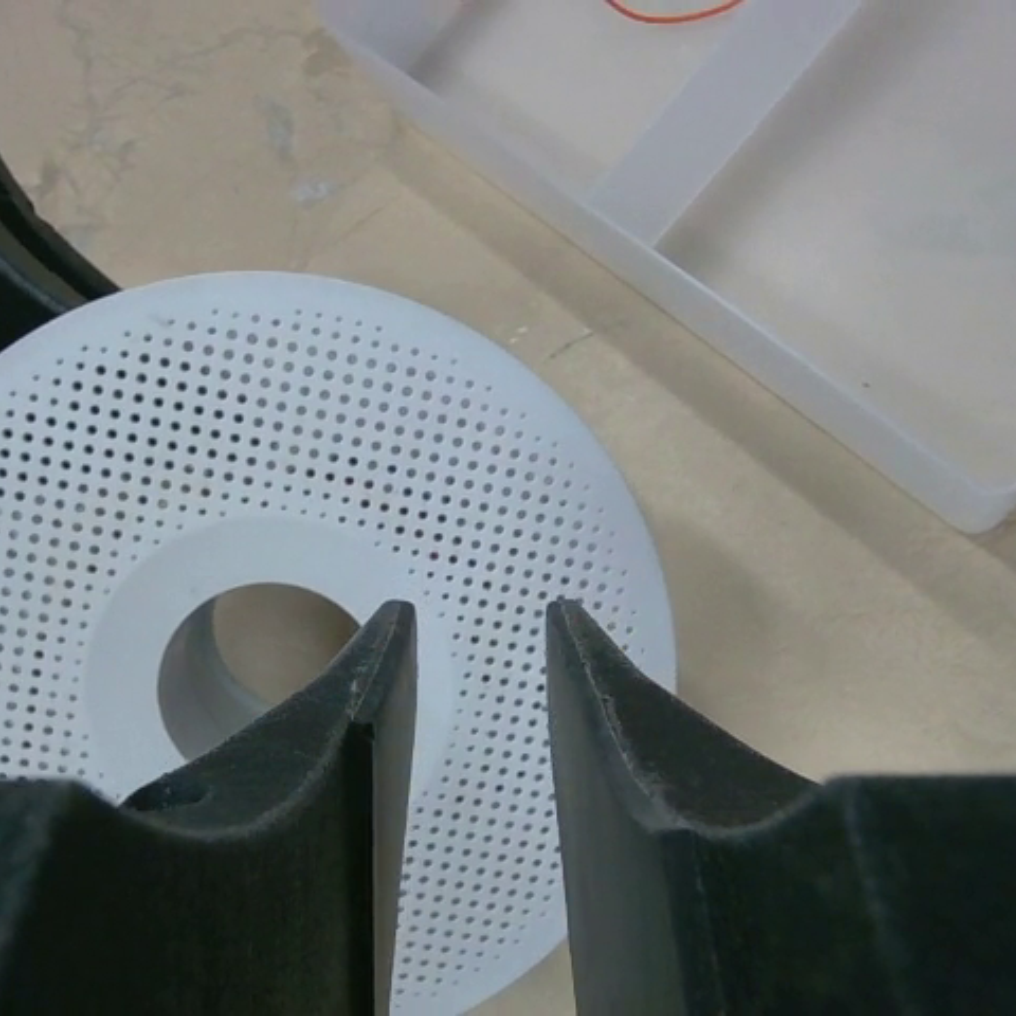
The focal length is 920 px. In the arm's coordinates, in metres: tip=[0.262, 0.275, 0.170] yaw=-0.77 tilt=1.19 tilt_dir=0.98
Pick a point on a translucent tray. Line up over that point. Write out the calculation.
Translucent tray: pixel (936, 195)
Spot straight below the gripper: (682, 686)
Error right in the picture ≈ 0.091 m
Error up in the picture ≈ 0.151 m
Picture right, in the arm's axes = (cos(yaw), sin(yaw)) = (cos(-0.77), sin(-0.77)) = (0.718, -0.696)
Picture up, in the arm's axes = (-sin(yaw), cos(yaw)) = (0.696, 0.718)
Move = error right * picture right + error up * picture up = 0.091 * (0.718, -0.696) + 0.151 * (0.696, 0.718) = (0.170, 0.045) m
Goal = tip + move = (0.262, 0.275) + (0.170, 0.045) = (0.432, 0.320) m
Length of the move = sqrt(0.170^2 + 0.045^2) = 0.176 m
Lined up before the move (within 0.02 m)? 0.176 >= 0.02, so no
